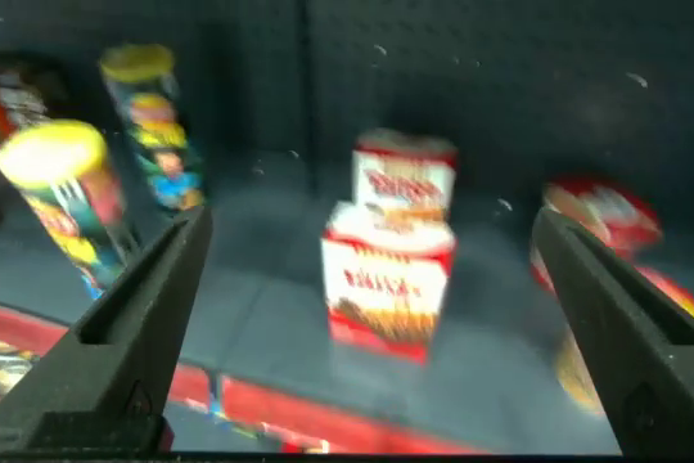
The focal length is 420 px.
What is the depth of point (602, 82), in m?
0.433
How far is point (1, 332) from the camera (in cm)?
48.3
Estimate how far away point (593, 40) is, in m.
0.408
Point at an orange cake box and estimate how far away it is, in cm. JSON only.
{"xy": [387, 256], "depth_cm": 33.5}
